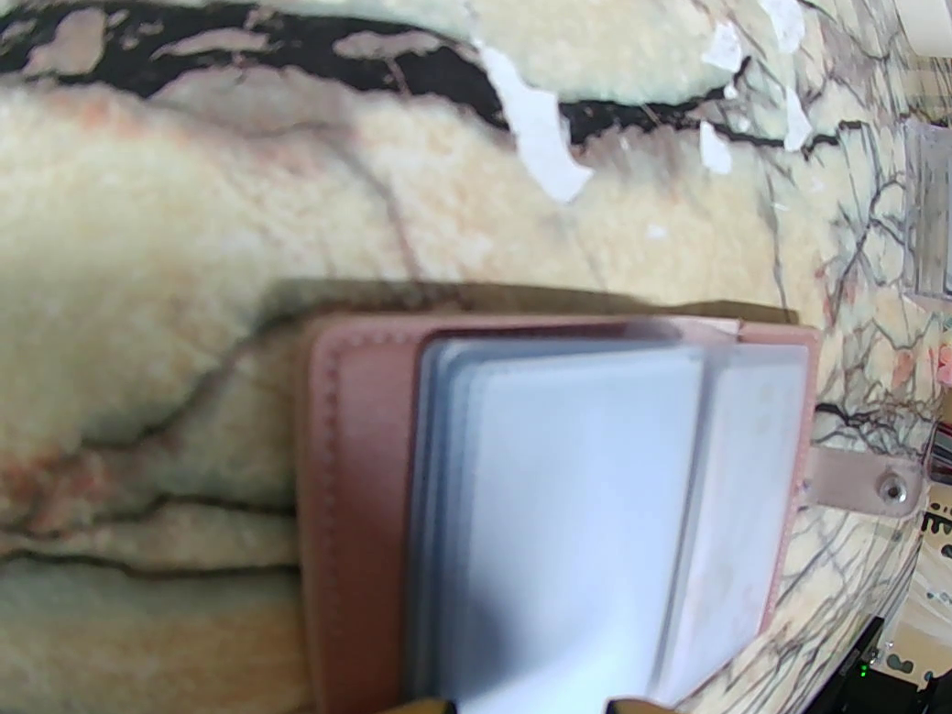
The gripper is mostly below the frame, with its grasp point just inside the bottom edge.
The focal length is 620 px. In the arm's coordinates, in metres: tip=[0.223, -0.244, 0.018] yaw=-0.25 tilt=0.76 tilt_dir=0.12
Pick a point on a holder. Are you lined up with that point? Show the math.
Holder: pixel (356, 481)
Going straight down, the gripper lands at: (481, 691)
Offset right in the picture ≈ -0.017 m
Offset up in the picture ≈ 0.040 m
Picture right, in the arm's axes = (cos(yaw), sin(yaw)) = (cos(-0.25), sin(-0.25)) = (0.969, -0.247)
Picture up, in the arm's axes = (-sin(yaw), cos(yaw)) = (0.247, 0.969)
Move = offset right × picture right + offset up × picture up = -0.017 × (0.969, -0.247) + 0.040 × (0.247, 0.969) = (-0.007, 0.043) m
Goal = tip + move = (0.223, -0.244) + (-0.007, 0.043) = (0.216, -0.201) m
Distance to move = √((-0.007)² + 0.043²) = 0.044 m
Lined up (within 0.02 m)? 0.044 ≥ 0.02, so no
